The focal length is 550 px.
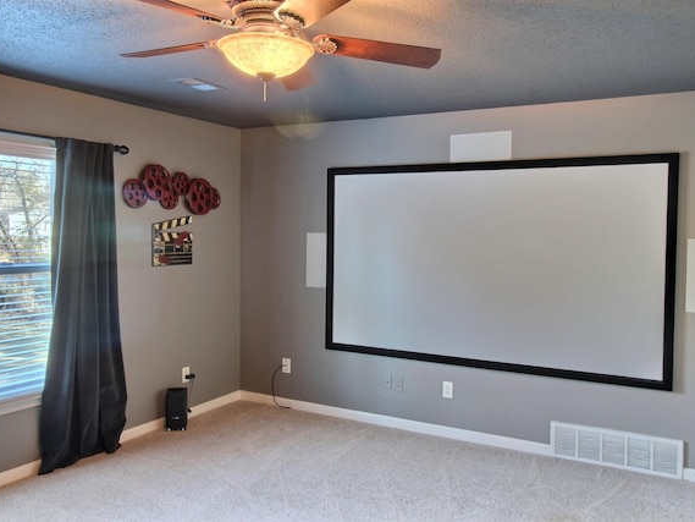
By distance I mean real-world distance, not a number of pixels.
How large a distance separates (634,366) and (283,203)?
2.95m

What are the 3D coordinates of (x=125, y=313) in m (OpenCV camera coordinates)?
(-1.59, 0.38, 3.98)

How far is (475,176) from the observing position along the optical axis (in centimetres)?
394

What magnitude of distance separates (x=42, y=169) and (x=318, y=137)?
2.05 meters

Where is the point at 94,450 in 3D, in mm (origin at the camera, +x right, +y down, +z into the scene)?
(-1676, 1256, 3687)

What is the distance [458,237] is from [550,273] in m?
0.69

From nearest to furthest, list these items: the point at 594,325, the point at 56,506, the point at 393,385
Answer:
the point at 56,506 → the point at 594,325 → the point at 393,385

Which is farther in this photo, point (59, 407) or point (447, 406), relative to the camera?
point (447, 406)

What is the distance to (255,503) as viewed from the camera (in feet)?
10.1

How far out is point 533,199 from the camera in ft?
12.3

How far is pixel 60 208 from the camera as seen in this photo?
347cm

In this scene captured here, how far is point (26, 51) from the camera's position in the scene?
280 cm

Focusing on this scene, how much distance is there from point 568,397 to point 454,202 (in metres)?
1.56

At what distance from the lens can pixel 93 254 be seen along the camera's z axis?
3.66 metres

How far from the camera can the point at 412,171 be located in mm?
4167

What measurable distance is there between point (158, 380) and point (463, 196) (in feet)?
8.86

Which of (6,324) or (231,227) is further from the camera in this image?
(231,227)

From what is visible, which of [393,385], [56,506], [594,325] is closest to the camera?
[56,506]

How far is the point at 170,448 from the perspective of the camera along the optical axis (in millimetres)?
3858

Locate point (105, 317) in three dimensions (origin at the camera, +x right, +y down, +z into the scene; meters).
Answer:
(-1.62, 0.38, 3.73)

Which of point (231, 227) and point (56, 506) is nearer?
point (56, 506)

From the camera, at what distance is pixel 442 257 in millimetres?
4085

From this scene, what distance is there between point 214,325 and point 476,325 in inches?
87.8
